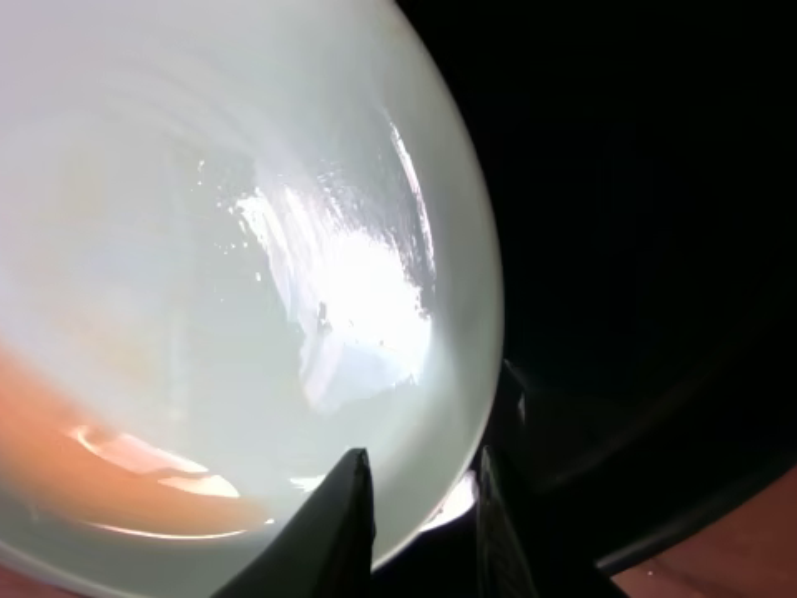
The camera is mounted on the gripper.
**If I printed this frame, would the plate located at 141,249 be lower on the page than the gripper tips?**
no

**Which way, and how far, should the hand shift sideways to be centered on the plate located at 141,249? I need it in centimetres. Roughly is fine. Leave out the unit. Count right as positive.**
-7

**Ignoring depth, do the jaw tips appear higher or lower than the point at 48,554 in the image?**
higher

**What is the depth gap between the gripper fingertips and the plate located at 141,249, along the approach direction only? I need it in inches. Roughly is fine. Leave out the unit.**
2

